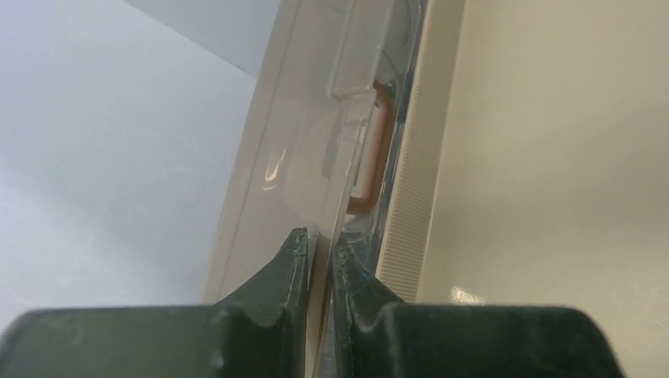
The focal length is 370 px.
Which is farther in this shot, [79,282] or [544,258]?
[79,282]

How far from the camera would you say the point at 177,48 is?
0.56 metres

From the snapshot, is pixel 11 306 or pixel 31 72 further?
pixel 31 72

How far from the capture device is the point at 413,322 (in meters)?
0.03

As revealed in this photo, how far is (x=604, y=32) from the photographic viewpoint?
0.696 feet

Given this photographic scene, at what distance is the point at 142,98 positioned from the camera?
50.9 cm

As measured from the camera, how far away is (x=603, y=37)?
0.21 m

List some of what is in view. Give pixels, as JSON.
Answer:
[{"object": "lid", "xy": [313, 143]}]

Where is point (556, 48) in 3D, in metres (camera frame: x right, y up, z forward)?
(0.133, 0.084, 0.223)

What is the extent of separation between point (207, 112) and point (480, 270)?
0.50 meters

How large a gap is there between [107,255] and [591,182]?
0.49 metres

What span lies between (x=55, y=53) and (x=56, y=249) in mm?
237

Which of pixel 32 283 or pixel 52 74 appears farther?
pixel 52 74

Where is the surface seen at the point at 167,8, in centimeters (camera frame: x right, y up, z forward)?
(-24.3, 26.2, 53.1)

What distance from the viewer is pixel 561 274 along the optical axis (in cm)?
18.7

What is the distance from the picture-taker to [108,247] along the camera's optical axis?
1.459ft

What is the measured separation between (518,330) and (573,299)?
0.18 metres

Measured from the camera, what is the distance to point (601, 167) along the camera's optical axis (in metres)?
0.19
